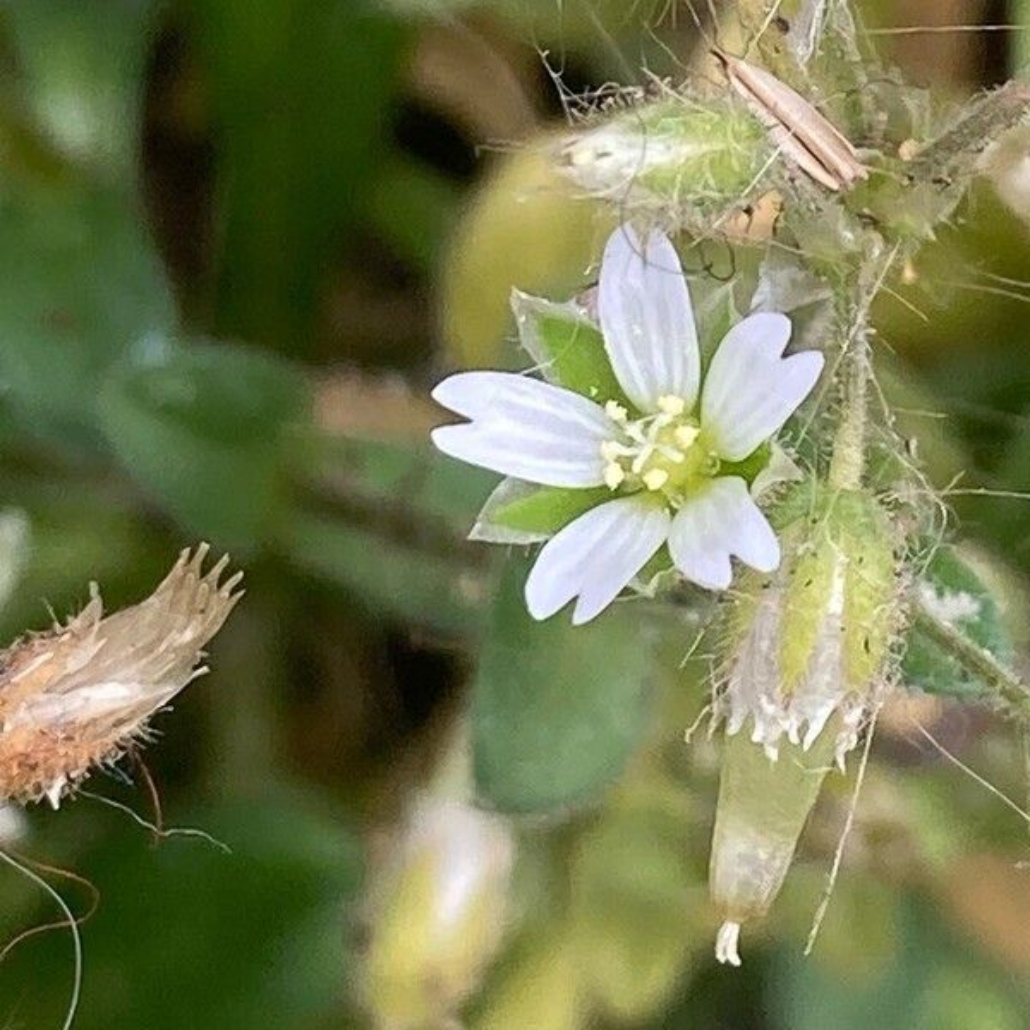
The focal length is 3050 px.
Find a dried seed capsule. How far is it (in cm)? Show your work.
Location: (797, 687)
Endpoints: (721, 958), (855, 491)
Size in the image = sqrt((855 - 721)^2 + (958 - 491)^2) = 486 px
Physical size: about 1.0 cm
Distance from the camera = focal length * physical size / size in the image = 3050 * 1.0 / 486 = 6.3 cm
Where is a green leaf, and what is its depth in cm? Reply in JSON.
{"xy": [555, 702], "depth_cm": 7.8}
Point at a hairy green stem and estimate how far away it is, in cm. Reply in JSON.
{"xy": [852, 419], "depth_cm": 6.5}
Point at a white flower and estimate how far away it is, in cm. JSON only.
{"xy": [639, 438], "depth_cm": 6.9}
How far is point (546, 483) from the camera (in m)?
0.068
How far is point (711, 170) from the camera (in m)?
0.065
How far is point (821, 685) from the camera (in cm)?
6.4
